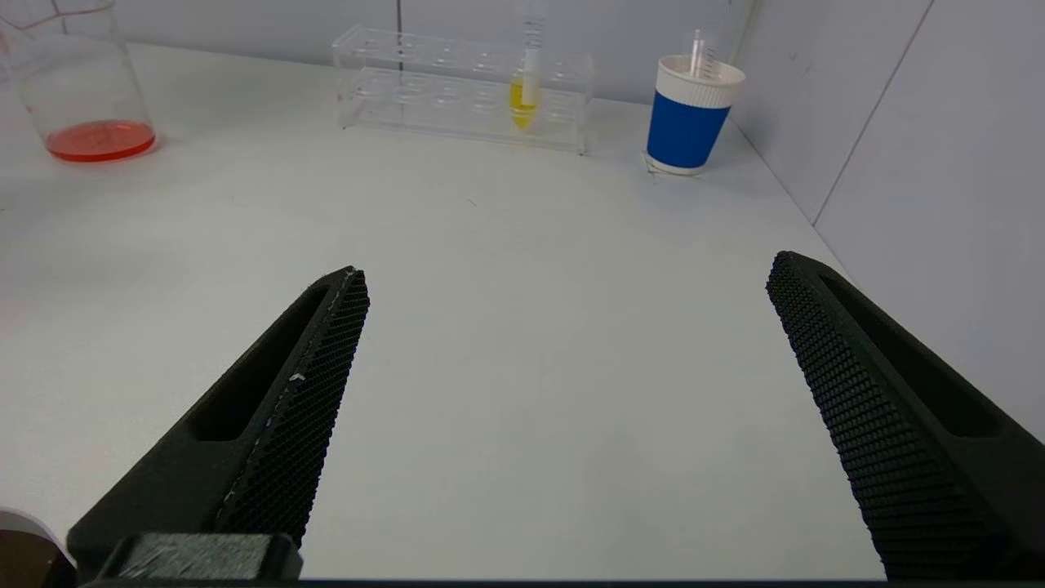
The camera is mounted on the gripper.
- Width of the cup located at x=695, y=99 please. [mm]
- In reality, the cup located at x=695, y=99 is 64 millimetres wide.
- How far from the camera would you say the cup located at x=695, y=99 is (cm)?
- In camera coordinates, the cup located at x=695, y=99 has a depth of 45.5 centimetres.
